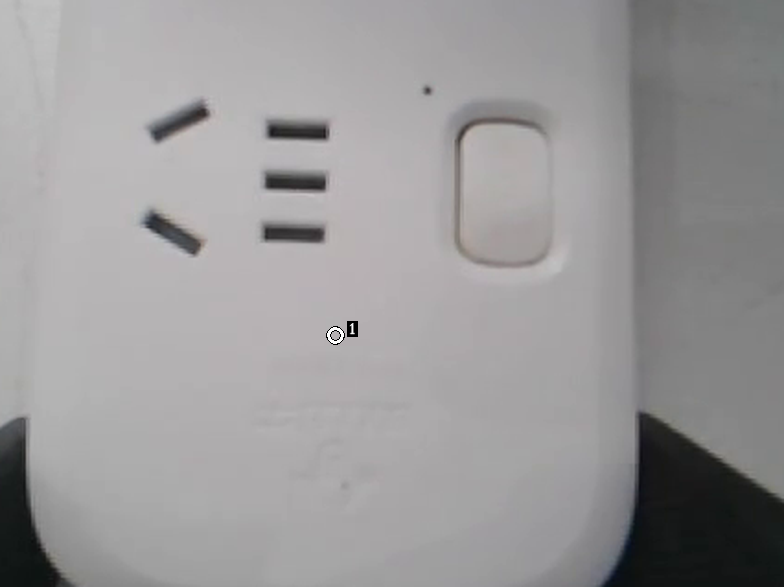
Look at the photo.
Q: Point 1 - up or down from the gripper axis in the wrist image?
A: Head up to aim at point 1.
